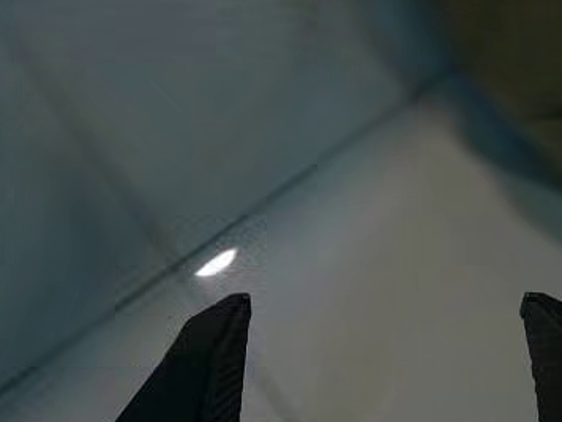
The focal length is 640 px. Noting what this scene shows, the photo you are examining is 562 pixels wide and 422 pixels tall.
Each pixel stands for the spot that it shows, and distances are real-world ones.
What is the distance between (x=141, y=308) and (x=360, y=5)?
495mm

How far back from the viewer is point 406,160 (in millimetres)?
828

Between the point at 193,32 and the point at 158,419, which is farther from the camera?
the point at 193,32

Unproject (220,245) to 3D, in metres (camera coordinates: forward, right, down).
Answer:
(0.785, -0.072, 0.042)

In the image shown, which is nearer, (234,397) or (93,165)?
(234,397)

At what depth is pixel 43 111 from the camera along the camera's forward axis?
0.858 meters

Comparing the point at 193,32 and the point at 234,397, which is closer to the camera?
the point at 234,397

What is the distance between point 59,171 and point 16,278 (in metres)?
0.143

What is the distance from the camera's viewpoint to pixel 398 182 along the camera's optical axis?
818mm

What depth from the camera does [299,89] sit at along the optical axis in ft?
2.799

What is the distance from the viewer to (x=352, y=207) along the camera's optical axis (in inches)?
31.72

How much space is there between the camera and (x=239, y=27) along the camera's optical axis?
87.3 cm

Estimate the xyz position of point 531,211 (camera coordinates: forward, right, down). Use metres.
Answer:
(0.814, 0.322, 0.000)

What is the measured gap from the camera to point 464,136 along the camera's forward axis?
83.8 centimetres

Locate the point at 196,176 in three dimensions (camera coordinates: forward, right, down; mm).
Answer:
(814, -103, -43)

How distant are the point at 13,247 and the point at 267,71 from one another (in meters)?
0.391

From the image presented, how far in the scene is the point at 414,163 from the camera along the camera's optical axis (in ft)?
2.715

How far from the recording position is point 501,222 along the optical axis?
81.0 centimetres

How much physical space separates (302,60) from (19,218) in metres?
0.414

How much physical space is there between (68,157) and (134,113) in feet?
0.330

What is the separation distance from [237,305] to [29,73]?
847mm
